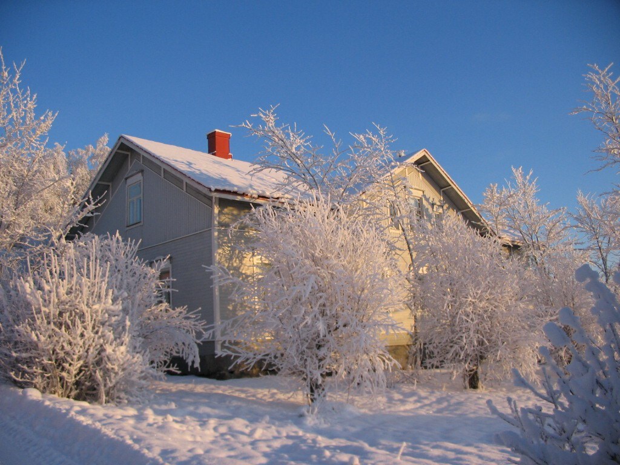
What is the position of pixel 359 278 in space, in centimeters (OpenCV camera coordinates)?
(77, 71, 767)

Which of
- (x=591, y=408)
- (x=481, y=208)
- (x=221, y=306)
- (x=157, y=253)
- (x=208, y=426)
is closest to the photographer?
(x=591, y=408)

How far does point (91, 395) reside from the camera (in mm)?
7941

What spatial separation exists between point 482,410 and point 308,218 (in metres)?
4.52

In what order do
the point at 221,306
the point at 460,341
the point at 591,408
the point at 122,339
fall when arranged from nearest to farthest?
the point at 591,408 → the point at 122,339 → the point at 460,341 → the point at 221,306

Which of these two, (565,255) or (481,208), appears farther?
(481,208)

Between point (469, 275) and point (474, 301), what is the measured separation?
0.58 m

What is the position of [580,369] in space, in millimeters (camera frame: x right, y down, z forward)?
(1558, 785, 2836)

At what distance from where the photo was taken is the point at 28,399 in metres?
7.07

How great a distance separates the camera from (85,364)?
7680 mm

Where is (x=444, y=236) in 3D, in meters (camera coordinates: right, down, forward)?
(3.04, 0.09, 11.16)

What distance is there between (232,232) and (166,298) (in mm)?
3139

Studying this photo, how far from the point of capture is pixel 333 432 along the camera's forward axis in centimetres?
650

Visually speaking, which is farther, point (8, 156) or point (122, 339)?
point (8, 156)

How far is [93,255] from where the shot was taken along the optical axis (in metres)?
8.24

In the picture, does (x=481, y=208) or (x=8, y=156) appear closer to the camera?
(x=8, y=156)

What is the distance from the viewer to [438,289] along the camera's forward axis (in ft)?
34.8

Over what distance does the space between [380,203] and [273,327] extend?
263 inches

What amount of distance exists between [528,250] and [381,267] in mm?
12626

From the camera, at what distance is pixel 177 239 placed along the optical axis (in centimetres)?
1353

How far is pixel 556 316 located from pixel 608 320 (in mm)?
9270

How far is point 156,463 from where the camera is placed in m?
4.68

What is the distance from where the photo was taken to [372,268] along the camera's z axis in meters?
7.90
